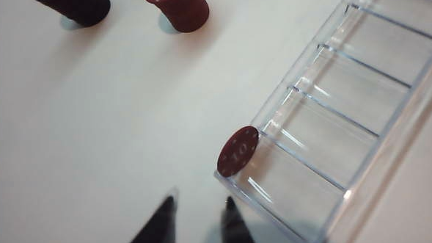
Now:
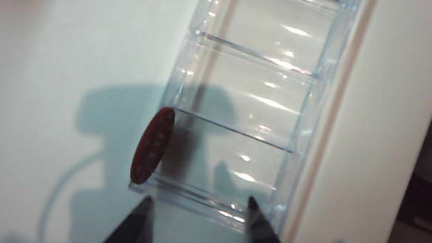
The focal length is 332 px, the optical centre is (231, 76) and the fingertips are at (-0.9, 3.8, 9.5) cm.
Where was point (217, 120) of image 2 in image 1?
[292, 151]
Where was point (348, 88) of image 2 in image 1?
[407, 155]
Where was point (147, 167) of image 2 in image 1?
[230, 165]
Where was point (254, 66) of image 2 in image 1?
[327, 121]
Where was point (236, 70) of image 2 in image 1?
[313, 120]
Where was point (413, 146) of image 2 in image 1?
out of view
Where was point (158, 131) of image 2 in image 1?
[244, 139]
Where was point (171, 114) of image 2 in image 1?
[256, 135]
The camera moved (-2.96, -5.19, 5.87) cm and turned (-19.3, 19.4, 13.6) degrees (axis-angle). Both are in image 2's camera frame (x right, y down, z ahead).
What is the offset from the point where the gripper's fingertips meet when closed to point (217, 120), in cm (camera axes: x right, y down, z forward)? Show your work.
In image 1: (292, 151)
Lens distortion: small
Without the rotation = (292, 151) rotated by (19.3, -19.4, -13.6) degrees = (181, 35)
Parallax in y = 35 - 120 = -85 px
Pixels from centre = 35 - 76 = -41 px
Depth = (focal length * move down - pixels from centre * move ahead) / parallax = (332 * (-5.19) - (-41) * 5.87) / (-85) = (-1723.08 - (-240.67)) / (-85) = -1482.41 / (-85) = 17.4 cm
Right of the camera = (x - centre x) * depth / focal length = (217 - 231) * 17.4 / 332 = -0.7 cm
Down from the camera = (y - centre y) * depth / focal length = (120 - 76) * 17.4 / 332 = 2.3 cm
From the fingertips = (right, down, depth) - fingertips = (-0.7, 2.3, 17.4) - (-0.9, 3.8, 9.5) = (0.2, -1.5, 7.9) cm
If I closed now, would that point be between the fingertips? no
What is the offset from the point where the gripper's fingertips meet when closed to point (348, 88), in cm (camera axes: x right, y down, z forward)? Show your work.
In image 1: (407, 155)
Lens distortion: small
Without the rotation = (407, 155) rotated by (19.3, -19.4, -13.6) degrees = (280, 13)
Parallax in y = 13 - 88 = -75 px
Pixels from centre = 13 - 76 = -63 px
Depth = (focal length * move down - pixels from centre * move ahead) / parallax = (332 * (-5.19) - (-63) * 5.87) / (-75) = (-1723.08 - (-369.81)) / (-75) = -1353.27 / (-75) = 18.0 cm
Right of the camera = (x - centre x) * depth / focal length = (348 - 231) * 18.0 / 332 = 6.3 cm
Down from the camera = (y - centre y) * depth / focal length = (88 - 76) * 18.0 / 332 = 0.7 cm
From the fingertips = (right, down, depth) - fingertips = (6.3, 0.7, 18.0) - (-0.9, 3.8, 9.5) = (7.2, -3.1, 8.5) cm
If I closed now, would that point be between the fingertips? no
